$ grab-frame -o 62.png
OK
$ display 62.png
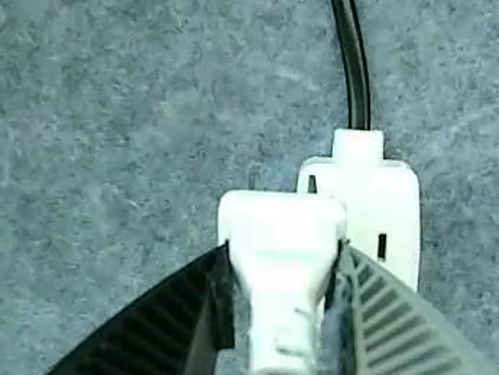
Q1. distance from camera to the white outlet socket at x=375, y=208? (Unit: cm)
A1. approximately 14.9 centimetres

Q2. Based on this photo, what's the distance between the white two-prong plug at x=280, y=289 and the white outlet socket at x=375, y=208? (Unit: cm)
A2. approximately 3.9 centimetres

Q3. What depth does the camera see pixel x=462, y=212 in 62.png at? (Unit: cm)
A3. approximately 16.6 centimetres

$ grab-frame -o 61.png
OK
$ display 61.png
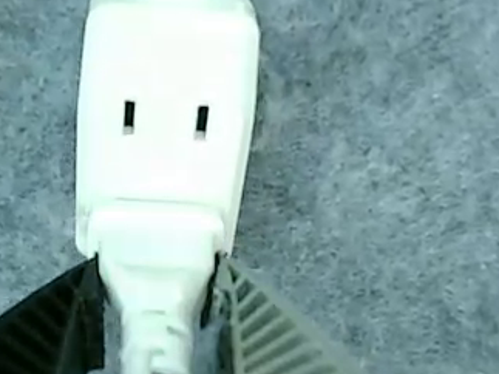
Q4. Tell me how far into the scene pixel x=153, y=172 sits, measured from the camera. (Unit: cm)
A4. approximately 13.1 centimetres

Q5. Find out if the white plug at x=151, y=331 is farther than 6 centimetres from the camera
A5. yes

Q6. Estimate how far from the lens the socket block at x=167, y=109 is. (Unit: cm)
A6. approximately 13.0 centimetres

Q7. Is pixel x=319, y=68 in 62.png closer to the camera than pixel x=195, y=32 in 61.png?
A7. no

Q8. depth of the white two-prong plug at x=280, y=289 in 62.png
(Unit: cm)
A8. approximately 12.1 centimetres

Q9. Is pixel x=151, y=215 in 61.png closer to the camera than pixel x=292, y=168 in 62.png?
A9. yes

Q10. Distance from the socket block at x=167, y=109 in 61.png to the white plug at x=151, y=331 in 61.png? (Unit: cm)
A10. approximately 4.1 centimetres

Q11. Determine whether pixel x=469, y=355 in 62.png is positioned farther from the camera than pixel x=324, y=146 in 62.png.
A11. no

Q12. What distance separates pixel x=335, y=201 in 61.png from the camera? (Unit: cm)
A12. approximately 18.2 centimetres

